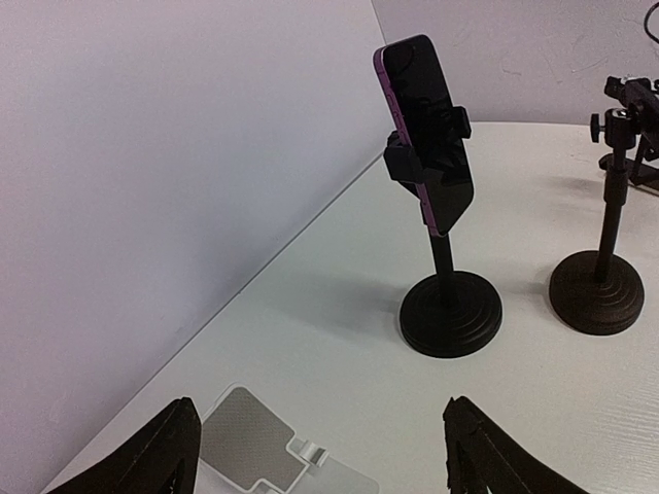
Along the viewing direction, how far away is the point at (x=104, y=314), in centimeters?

39.5 centimeters.

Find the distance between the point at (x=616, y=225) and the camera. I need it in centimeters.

23.9 centimeters.

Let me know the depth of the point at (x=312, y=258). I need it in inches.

21.1 inches.

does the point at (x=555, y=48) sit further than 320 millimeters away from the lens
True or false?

True.

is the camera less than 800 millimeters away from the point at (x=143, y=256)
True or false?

True.

